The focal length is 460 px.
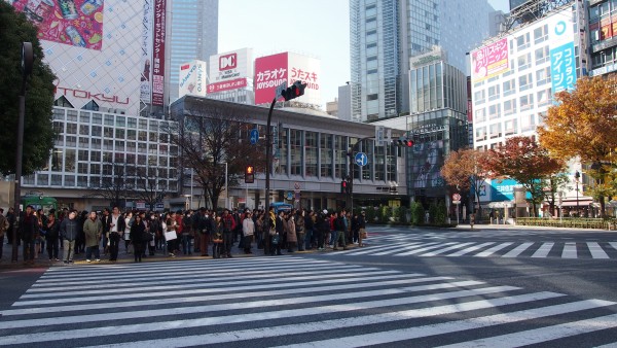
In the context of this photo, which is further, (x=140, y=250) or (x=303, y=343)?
(x=140, y=250)

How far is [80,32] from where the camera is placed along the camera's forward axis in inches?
2817

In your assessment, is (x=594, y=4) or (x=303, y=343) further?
(x=594, y=4)

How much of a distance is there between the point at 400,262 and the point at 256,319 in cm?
885

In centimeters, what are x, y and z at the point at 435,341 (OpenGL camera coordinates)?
(140, -184, -505)

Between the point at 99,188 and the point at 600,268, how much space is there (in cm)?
5894

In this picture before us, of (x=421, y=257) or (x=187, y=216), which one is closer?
(x=421, y=257)

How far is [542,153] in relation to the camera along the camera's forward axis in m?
39.9

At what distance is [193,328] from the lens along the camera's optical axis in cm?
564

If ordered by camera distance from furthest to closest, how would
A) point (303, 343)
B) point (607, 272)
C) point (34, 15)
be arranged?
point (34, 15) > point (607, 272) > point (303, 343)

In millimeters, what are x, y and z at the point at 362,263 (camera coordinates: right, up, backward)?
(1641, -2703, -13969)

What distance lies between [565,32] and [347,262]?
166ft

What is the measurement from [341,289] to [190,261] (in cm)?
847

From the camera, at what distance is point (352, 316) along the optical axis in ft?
20.6

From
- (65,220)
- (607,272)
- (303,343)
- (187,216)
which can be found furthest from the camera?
(187,216)

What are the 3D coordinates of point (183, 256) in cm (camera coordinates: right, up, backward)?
(-460, -305, -1692)

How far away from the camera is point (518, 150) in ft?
130

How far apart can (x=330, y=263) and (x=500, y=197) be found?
51.8 m

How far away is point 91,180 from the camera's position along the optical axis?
65.4 meters

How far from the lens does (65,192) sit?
6512 centimetres

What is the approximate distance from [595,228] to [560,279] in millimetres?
28067

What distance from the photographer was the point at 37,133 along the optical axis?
52.4ft

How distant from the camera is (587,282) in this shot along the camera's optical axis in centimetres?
930
